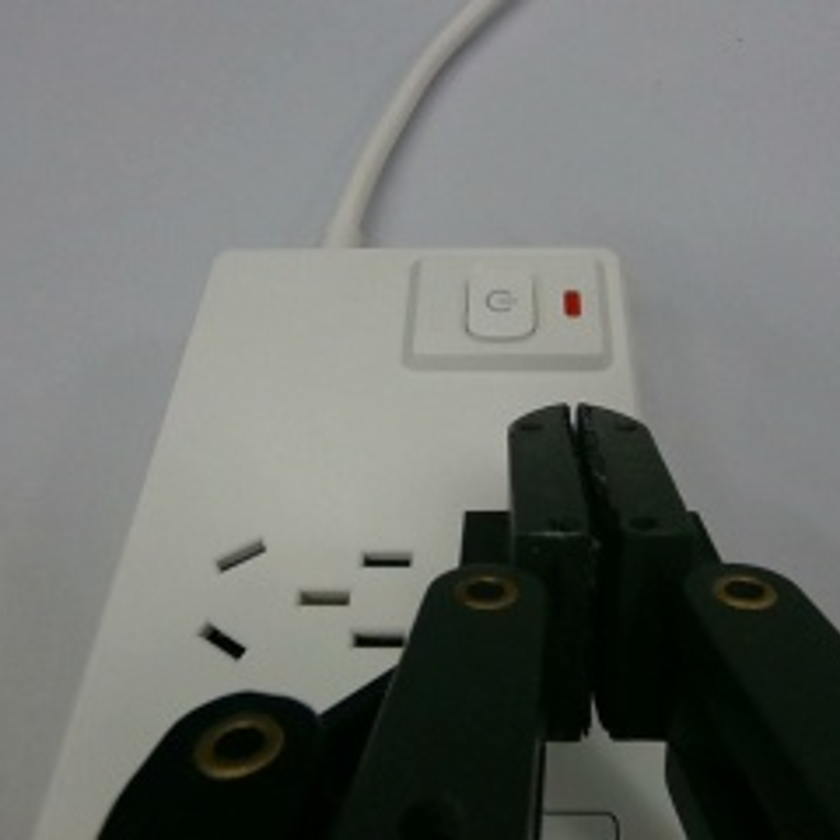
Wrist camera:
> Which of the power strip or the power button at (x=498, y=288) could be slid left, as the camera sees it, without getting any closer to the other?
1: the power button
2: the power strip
2
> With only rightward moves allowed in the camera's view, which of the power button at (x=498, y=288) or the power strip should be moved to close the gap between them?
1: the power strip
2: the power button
1
